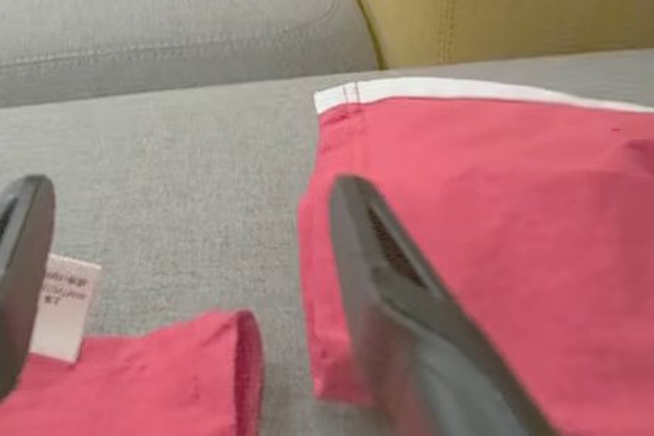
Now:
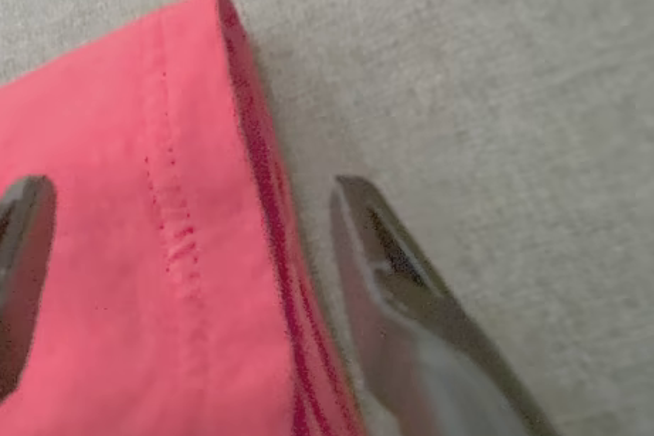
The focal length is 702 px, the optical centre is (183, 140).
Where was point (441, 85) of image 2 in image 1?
out of view
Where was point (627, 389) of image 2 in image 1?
out of view
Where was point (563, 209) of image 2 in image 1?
out of view
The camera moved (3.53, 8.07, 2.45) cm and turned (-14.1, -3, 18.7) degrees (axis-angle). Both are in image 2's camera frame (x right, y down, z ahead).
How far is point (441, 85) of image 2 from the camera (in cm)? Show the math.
Same point in image 1: out of view, so can't triangulate
Depth by eye ≈ 13.2 cm
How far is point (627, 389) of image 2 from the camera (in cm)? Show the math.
Same point in image 1: out of view, so can't triangulate
Depth by eye ≈ 9.5 cm
